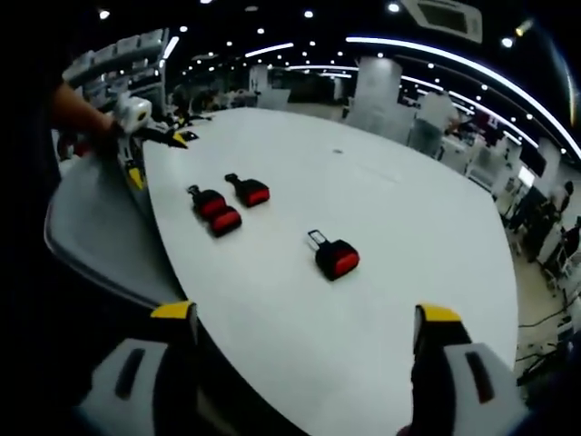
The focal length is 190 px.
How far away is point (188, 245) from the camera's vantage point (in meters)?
0.27

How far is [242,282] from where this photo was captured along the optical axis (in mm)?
234

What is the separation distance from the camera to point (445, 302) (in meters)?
0.21

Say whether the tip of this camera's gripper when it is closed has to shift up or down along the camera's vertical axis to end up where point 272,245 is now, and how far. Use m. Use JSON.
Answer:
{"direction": "up", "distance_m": 0.027}

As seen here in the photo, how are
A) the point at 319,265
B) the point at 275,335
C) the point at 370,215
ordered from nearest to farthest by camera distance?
the point at 275,335
the point at 319,265
the point at 370,215

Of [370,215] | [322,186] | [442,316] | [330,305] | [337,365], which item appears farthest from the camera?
[322,186]

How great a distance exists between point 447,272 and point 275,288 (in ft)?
0.97

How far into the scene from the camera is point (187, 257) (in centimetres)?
25.4

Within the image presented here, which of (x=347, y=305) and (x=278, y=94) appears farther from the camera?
(x=278, y=94)

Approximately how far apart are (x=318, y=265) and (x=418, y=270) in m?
0.17

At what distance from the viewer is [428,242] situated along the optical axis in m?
0.32

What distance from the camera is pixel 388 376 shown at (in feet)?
0.47

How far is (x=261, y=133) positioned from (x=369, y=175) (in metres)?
0.56

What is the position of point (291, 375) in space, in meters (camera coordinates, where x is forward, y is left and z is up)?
(0.149, 0.005, -0.154)

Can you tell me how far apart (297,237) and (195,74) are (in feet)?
20.40

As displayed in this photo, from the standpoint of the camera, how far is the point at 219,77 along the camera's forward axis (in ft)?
12.81

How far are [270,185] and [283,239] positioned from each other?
0.17m

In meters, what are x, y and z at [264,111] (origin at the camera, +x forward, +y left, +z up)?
(1.503, 0.290, 1.002)

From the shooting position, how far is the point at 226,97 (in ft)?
13.80

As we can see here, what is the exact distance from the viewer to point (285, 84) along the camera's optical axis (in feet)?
14.12

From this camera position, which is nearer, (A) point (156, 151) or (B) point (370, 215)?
(B) point (370, 215)

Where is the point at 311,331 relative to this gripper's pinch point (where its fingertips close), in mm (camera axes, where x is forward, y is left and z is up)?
(65, -13, -60)

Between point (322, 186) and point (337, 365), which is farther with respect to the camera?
point (322, 186)

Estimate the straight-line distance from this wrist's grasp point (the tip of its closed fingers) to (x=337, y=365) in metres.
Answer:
0.10

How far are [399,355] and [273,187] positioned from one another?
1.285 feet

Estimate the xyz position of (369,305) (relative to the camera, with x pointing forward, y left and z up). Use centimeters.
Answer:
(21.7, -9.2, -10.6)

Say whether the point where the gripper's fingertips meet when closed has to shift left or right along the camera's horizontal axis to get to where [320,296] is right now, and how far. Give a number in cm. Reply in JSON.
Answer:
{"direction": "right", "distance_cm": 2.5}
